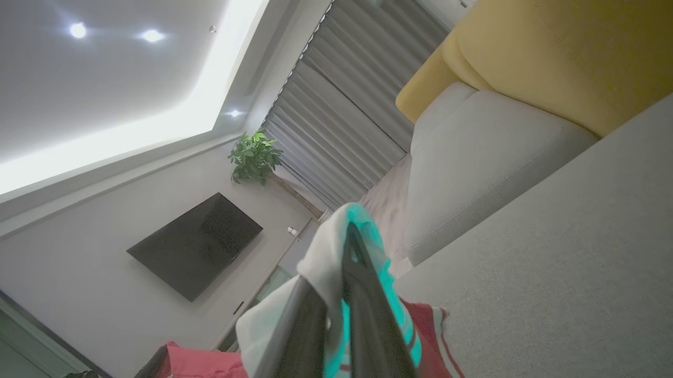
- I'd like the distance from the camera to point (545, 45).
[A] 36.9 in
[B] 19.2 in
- [B] 19.2 in
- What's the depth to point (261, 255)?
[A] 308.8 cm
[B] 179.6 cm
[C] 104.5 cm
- [A] 308.8 cm
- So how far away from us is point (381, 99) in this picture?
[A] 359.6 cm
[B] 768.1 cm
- [A] 359.6 cm
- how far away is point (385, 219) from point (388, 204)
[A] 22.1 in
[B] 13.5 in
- [B] 13.5 in
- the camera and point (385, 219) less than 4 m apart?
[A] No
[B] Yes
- [B] Yes
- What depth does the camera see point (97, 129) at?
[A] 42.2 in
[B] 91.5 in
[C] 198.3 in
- [B] 91.5 in
